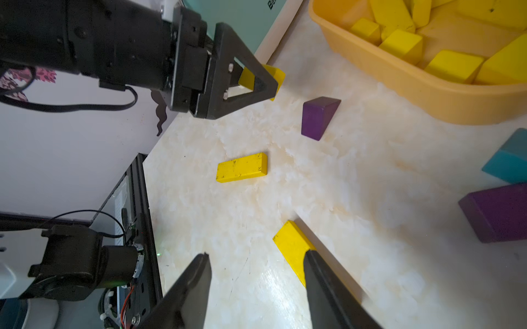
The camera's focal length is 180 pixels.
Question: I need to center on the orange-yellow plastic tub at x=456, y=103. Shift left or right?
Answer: That's right.

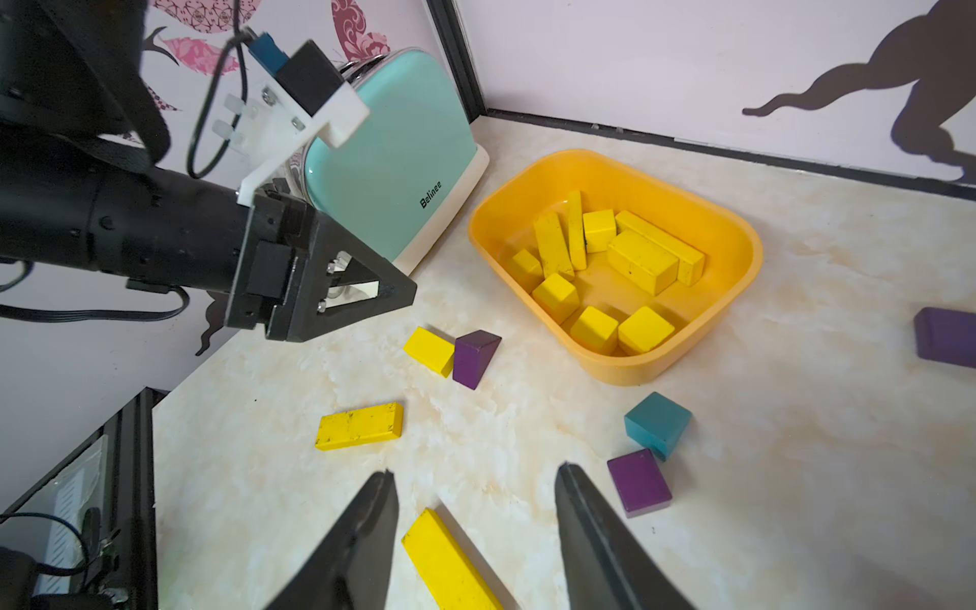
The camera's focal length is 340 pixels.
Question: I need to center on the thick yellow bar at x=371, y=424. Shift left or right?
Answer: That's left.

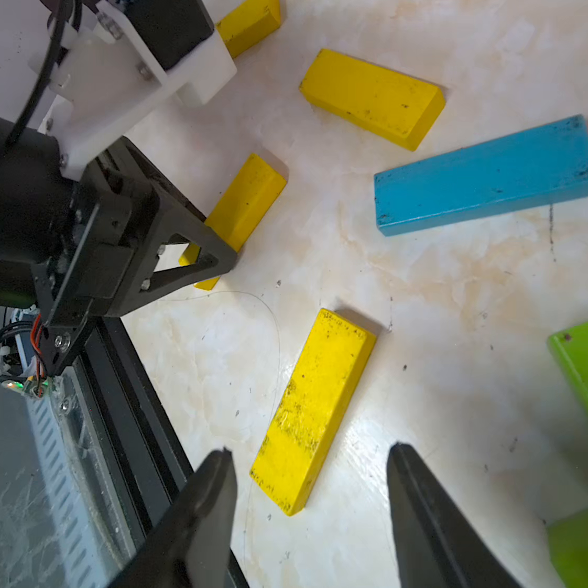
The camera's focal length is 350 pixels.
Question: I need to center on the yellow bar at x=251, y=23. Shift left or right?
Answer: That's left.

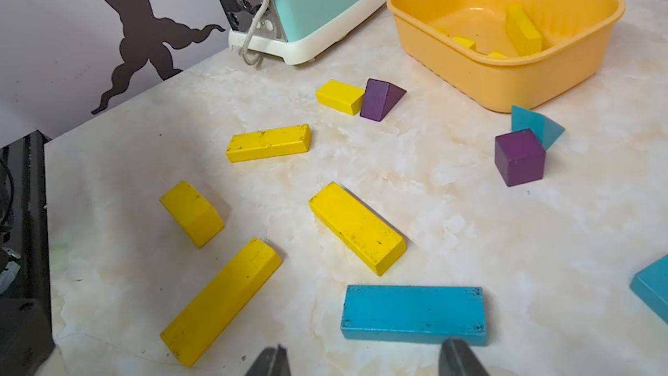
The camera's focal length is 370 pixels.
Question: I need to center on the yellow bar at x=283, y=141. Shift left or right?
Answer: That's left.

